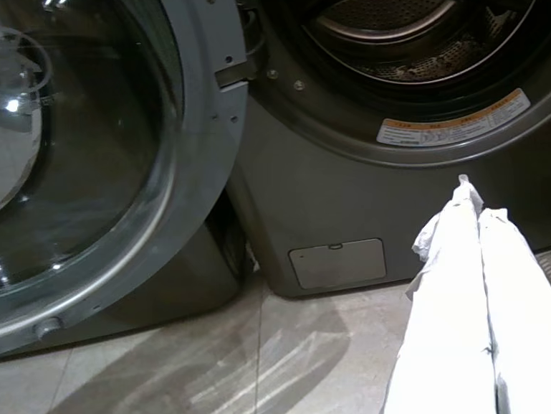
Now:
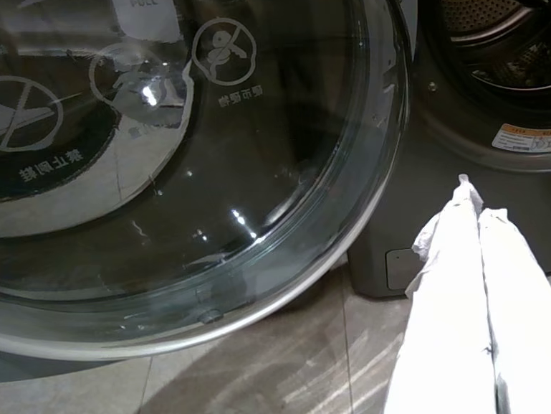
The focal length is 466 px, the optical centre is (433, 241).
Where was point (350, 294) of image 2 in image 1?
[269, 294]
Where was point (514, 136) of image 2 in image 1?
[399, 131]
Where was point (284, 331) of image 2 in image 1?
[200, 332]
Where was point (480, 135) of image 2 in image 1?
[361, 132]
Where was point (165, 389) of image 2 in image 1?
[77, 393]
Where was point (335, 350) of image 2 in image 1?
[247, 350]
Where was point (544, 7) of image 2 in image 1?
out of view
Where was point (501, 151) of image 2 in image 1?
[388, 146]
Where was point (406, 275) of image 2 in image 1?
[316, 273]
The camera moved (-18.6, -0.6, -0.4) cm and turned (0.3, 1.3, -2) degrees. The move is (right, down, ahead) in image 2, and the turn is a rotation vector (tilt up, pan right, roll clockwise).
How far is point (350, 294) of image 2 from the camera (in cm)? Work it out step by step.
In image 1: (269, 294)
Lens distortion: small
With the camera's turn undone = (269, 294) rotated by (-0.3, -1.3, 2) degrees = (255, 291)
Shift in x = 255 − 350 = -95 px
Pixels from centre = 255 − 433 = -178 px
Depth = (focal length × move right − pixels from centre × move ahead) / shift = (466 × (-18.6) − (-178) × (-0.4)) / (-95) = (-8667.6 − 71.2) / (-95) = -8738.8 / (-95) = 92.0 cm
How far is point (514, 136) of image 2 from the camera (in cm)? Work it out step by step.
In image 1: (399, 131)
Lens distortion: small
With the camera's turn undone = (399, 131) rotated by (-0.3, -1.3, 2) degrees = (392, 132)
Shift in x = 392 − 514 = -122 px
Pixels from centre = 392 − 433 = -41 px
Depth = (focal length × move right − pixels from centre × move ahead) / shift = (466 × (-18.6) − (-41) × (-0.4)) / (-122) = (-8667.6 − 16.4) / (-122) = -8684 / (-122) = 71.2 cm
